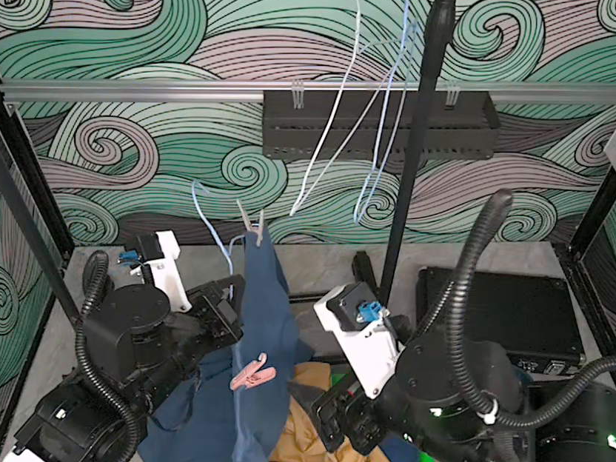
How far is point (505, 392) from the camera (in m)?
0.33
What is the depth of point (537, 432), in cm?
38.7
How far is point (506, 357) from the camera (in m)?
0.34
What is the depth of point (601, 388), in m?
0.38
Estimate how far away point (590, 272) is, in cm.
125.0
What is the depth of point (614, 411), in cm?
36.7
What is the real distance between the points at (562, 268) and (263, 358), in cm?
90.7
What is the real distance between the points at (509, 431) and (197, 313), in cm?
32.8
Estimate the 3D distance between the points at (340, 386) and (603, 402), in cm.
19.5
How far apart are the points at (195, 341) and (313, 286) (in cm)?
63.5
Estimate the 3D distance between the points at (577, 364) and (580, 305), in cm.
21.7
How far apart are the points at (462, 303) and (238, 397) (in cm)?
34.9
